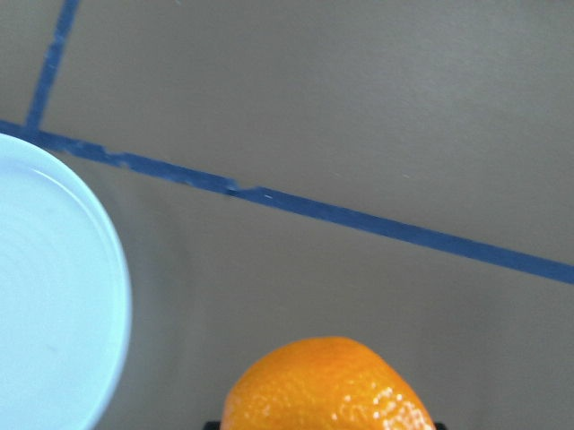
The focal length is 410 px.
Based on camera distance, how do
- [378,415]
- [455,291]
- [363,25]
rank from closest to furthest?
[378,415] → [455,291] → [363,25]

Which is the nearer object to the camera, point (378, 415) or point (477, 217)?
point (378, 415)

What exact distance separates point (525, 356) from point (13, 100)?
1.057 feet

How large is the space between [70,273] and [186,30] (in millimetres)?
155

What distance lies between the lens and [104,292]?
225mm

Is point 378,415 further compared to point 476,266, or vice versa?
point 476,266

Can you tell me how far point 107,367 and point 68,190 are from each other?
0.098 metres

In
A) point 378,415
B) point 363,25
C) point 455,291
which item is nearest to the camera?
point 378,415

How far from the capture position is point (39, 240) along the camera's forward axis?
0.232m

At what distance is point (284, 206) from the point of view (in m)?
0.231

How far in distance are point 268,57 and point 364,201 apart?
0.101 m

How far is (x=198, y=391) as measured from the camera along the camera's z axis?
0.722 feet

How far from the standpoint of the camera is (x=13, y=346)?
0.228 metres

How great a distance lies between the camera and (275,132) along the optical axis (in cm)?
23.6

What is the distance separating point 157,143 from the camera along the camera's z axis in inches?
9.38

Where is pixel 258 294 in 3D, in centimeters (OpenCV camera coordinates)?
(-1.6, 4.4, 22.5)

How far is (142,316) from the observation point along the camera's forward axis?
8.93 inches

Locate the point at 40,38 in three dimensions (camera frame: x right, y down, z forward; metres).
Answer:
(-0.150, -0.107, 0.251)

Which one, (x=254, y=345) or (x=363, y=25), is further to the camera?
(x=363, y=25)

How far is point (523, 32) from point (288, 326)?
0.701 ft

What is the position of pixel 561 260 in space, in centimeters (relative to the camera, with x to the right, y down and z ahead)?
(14.6, 2.5, 22.1)

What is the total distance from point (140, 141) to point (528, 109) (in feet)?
0.724

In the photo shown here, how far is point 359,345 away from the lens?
207 mm
